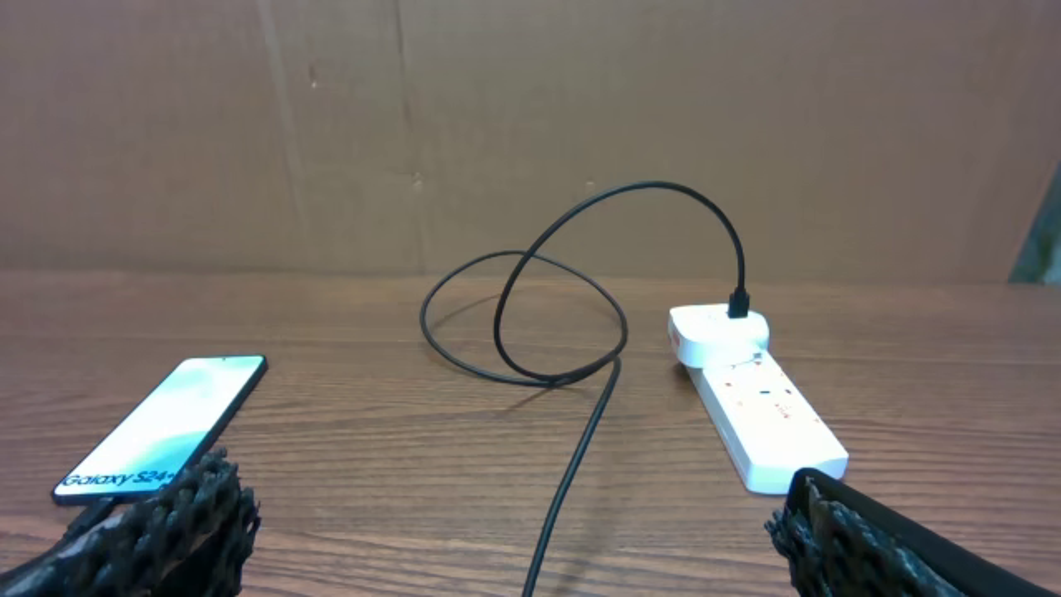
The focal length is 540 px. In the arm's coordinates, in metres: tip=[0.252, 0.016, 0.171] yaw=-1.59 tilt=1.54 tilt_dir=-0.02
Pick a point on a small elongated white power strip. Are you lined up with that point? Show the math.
Small elongated white power strip: at (780, 440)
Going straight down, the gripper lands: below the picture
Error right in the picture ≈ 0.154 m
Error up in the picture ≈ 0.192 m
Picture right, in the arm's axes = (cos(yaw), sin(yaw)) = (cos(-1.59), sin(-1.59)) = (-0.019, -1.000)
Picture up, in the arm's axes = (-sin(yaw), cos(yaw)) = (1.000, -0.019)
Move = error right × picture right + error up × picture up = 0.154 × (-0.019, -1.000) + 0.192 × (1.000, -0.019) = (0.189, -0.158) m
Goal = tip + move = (0.252, 0.016) + (0.189, -0.158) = (0.441, -0.142) m
Distance to move = √(0.189² + (-0.158)²) = 0.246 m
Lined up (within 0.02 m)? 0.246 ≥ 0.02, so no
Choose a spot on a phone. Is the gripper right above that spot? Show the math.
Phone: at (171, 428)
Going straight down, the gripper lands: below the picture
Error right in the picture ≈ -0.259 m
Error up in the picture ≈ 0.230 m
Picture right, in the arm's axes = (cos(yaw), sin(yaw)) = (cos(-1.59), sin(-1.59)) = (-0.019, -1.000)
Picture up, in the arm's axes = (-sin(yaw), cos(yaw)) = (1.000, -0.019)
Move = error right × picture right + error up × picture up = -0.259 × (-0.019, -1.000) + 0.230 × (1.000, -0.019) = (0.235, 0.255) m
Goal = tip + move = (0.252, 0.016) + (0.235, 0.255) = (0.487, 0.271) m
Distance to move = √(0.235² + 0.255²) = 0.347 m
Lined up (within 0.02 m)? 0.347 ≥ 0.02, so no
